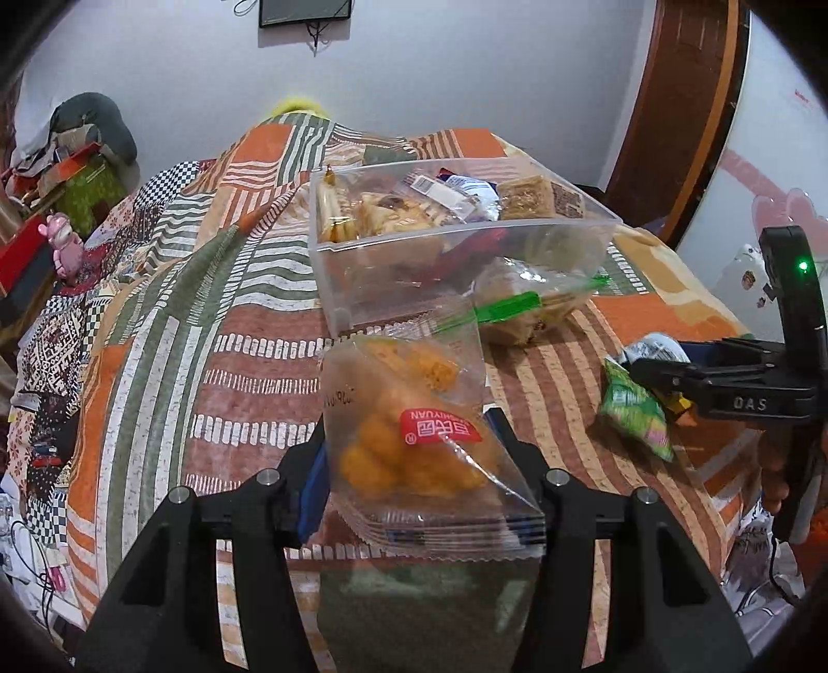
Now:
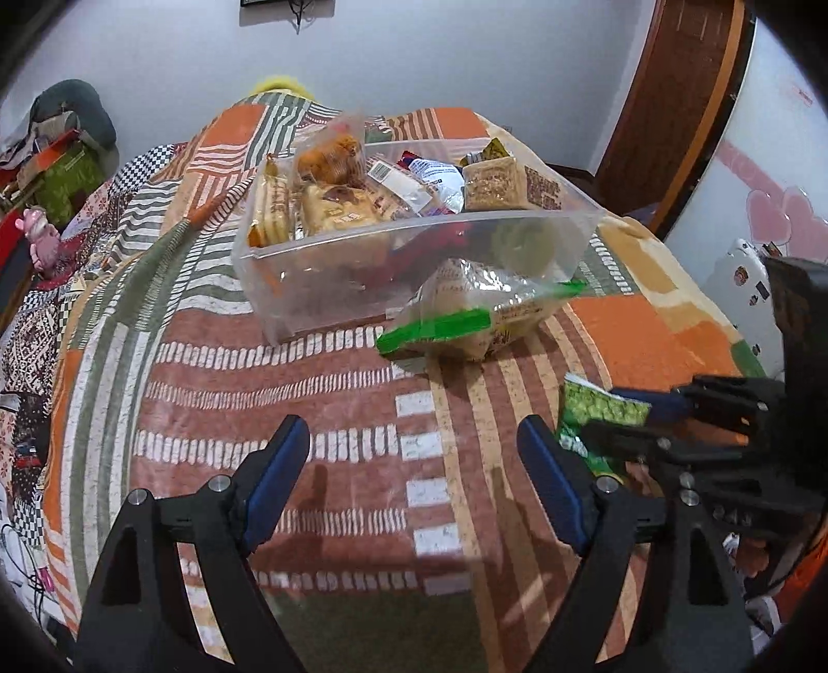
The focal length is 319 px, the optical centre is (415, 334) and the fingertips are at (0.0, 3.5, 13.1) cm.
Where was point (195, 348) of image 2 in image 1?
[254, 340]
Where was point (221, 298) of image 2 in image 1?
[276, 297]
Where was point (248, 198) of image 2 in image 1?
[303, 206]
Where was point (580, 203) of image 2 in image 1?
[599, 213]
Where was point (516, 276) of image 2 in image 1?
[552, 271]
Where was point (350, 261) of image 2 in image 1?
[407, 260]
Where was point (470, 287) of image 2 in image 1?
[518, 278]
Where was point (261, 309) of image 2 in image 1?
[325, 303]
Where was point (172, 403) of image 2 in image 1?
[232, 389]
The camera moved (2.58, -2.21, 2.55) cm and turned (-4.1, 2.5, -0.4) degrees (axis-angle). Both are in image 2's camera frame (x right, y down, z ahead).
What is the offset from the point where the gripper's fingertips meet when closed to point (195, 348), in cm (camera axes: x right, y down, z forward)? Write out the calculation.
Match in image 1: (254, 340)
Lens distortion: too large to triangulate
Depth by eye ≈ 18.9 cm
Right of the camera ≈ -15.7 cm
Down from the camera ≈ 1.0 cm
Offset = (right, down, depth) - fingertips = (-15.7, 1.0, 18.9) - (0.0, 3.5, 13.1) = (-15.7, -2.5, 5.8) cm
If I closed now, would that point be between the fingertips? no
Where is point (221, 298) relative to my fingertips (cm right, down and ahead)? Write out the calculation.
Match in image 1: (276, 297)
Lens distortion: too large to triangulate
Depth by eye ≈ 21.9 cm
Right of the camera ≈ -15.5 cm
Down from the camera ≈ -2.8 cm
Offset = (right, down, depth) - fingertips = (-15.5, -2.8, 21.9) - (0.0, 3.5, 13.1) = (-15.5, -6.3, 8.8) cm
If I closed now, would that point be between the fingertips? no
